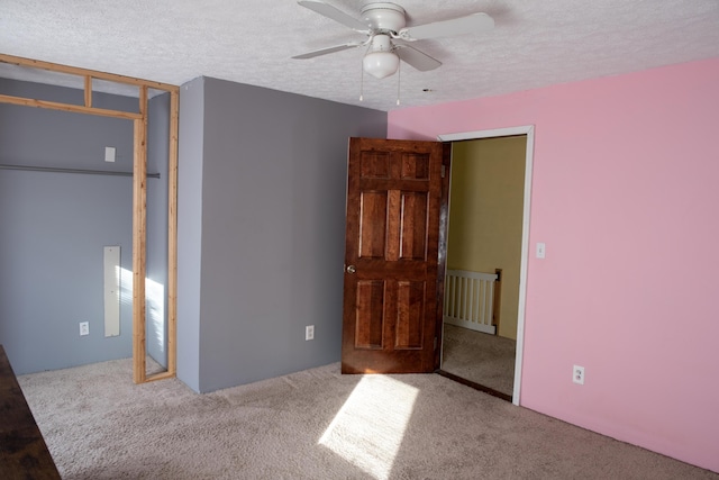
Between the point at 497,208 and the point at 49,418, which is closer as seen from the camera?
the point at 49,418

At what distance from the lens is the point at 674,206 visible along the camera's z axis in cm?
277

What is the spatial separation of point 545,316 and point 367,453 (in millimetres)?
1519

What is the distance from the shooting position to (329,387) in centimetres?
371

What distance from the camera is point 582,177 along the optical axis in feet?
10.3

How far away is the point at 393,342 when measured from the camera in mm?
4027

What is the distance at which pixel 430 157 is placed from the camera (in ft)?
12.9

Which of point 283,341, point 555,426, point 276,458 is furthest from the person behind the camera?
point 283,341

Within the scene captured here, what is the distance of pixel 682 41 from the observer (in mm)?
2355

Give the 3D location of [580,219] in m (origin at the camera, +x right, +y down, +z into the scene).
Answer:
(1.42, -0.13, 3.16)

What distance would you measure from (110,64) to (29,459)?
2501 millimetres

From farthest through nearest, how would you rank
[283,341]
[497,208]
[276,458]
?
1. [497,208]
2. [283,341]
3. [276,458]

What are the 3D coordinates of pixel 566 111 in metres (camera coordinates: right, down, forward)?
(1.36, -0.84, 3.21)

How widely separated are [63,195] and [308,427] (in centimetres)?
262

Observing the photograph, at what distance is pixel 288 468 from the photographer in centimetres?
258

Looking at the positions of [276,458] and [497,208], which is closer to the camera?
[276,458]

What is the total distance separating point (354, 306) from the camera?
3.98 meters

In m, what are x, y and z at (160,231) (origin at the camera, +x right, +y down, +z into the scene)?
(-1.63, -0.07, 4.01)

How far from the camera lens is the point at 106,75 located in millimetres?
3324

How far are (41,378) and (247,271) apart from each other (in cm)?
175

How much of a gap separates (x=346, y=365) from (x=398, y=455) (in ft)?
4.27

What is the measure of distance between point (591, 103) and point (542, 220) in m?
0.80
